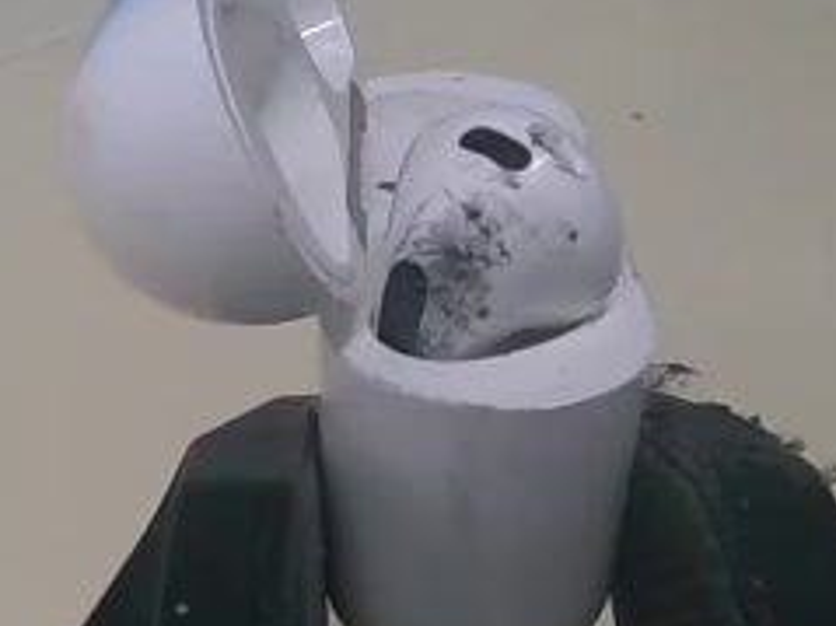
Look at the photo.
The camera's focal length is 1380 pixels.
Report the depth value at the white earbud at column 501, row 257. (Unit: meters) 0.076 m
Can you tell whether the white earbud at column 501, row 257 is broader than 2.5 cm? no
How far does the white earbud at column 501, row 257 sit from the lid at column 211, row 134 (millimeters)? 17 mm
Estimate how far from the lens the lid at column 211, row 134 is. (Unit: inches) 3.0 in
